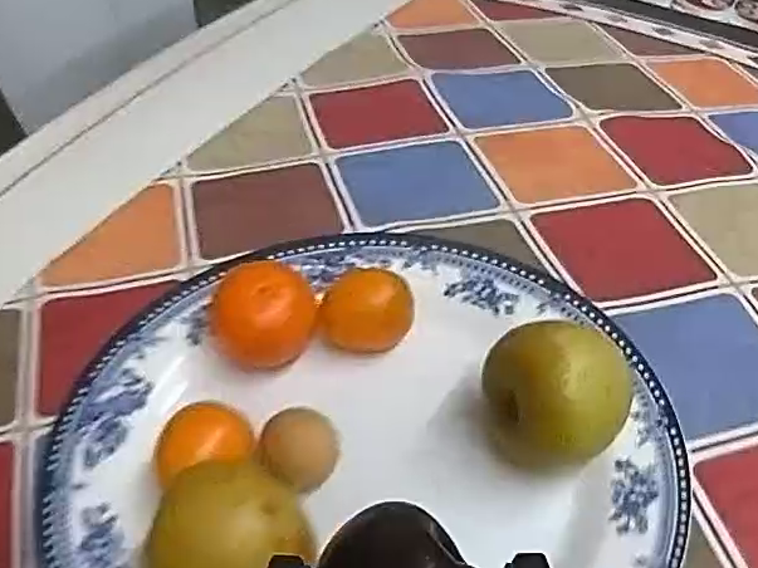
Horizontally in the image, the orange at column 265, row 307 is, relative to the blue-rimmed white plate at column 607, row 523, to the left.
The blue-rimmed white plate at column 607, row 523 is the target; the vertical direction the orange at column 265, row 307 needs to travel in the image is down.
